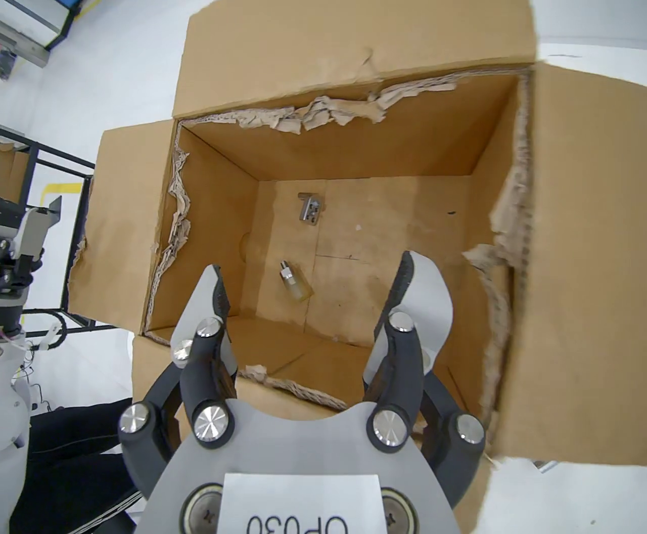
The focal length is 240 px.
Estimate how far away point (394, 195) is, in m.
0.30
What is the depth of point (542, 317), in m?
0.12
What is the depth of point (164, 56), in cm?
163.3
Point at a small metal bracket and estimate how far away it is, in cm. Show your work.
Location: (309, 208)
Endpoints: (310, 193), (310, 224)
Size in pixels = 224 - 193 = 31 px
Actual size: about 4.1 cm
Distance = focal length * actual size / size in pixels = 240 * 4.1 / 31 = 31.7 cm
